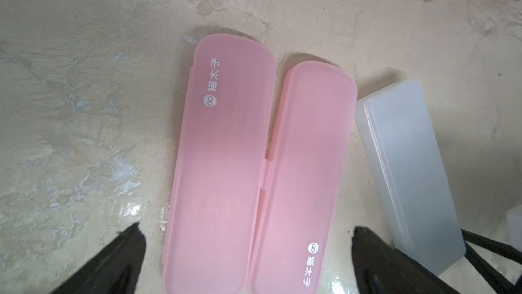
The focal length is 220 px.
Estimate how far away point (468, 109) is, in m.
0.276
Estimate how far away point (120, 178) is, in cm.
18.4
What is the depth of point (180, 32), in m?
0.195
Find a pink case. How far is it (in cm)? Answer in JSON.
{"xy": [224, 170], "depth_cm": 18.6}
